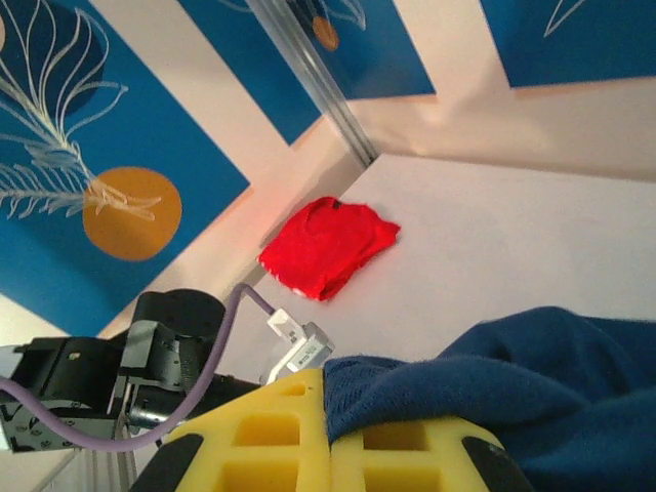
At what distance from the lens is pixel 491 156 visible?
0.61m

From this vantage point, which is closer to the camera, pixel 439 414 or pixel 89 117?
pixel 439 414

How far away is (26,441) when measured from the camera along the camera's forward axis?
0.947 ft

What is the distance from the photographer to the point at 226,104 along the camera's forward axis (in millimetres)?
717

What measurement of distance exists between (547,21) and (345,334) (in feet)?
1.39

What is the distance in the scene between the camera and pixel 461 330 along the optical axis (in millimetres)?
451

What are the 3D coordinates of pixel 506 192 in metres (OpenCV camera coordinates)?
(0.252, -0.075, 0.558)

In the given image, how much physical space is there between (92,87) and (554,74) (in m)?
0.63

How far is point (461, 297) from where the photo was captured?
0.48m

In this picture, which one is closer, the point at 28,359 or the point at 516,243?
the point at 28,359

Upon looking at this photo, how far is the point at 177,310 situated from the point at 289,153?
0.55 metres

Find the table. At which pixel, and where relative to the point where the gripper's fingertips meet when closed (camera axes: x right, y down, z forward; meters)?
[492,226], offset (0.219, -0.060, 0.437)

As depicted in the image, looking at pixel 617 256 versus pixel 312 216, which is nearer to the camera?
pixel 617 256

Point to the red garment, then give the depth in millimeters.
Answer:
(328,246), 654 millimeters

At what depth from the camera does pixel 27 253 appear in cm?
62.0

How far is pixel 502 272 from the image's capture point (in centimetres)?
47.3

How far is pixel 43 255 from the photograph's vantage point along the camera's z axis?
63.3 cm

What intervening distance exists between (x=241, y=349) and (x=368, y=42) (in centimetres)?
52.7

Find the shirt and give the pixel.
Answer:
(513, 378)

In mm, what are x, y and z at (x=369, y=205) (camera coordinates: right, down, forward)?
(79, -74, 736)
